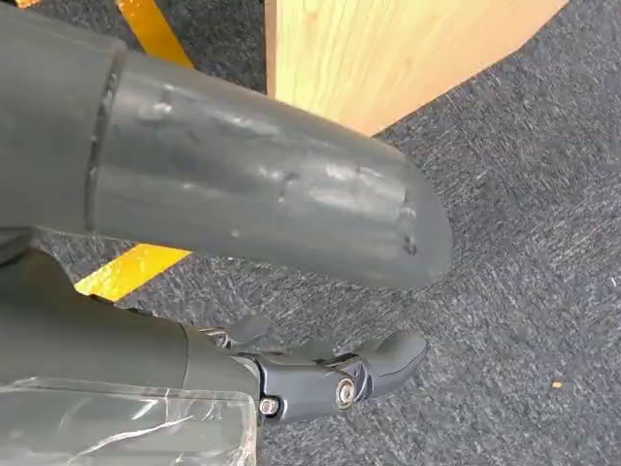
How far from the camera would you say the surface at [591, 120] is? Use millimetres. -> 778
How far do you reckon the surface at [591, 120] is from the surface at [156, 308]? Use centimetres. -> 84.7
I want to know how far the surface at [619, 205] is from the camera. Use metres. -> 0.762
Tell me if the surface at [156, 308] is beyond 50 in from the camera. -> no
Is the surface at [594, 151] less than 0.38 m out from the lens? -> no
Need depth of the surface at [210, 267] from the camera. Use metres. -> 0.678
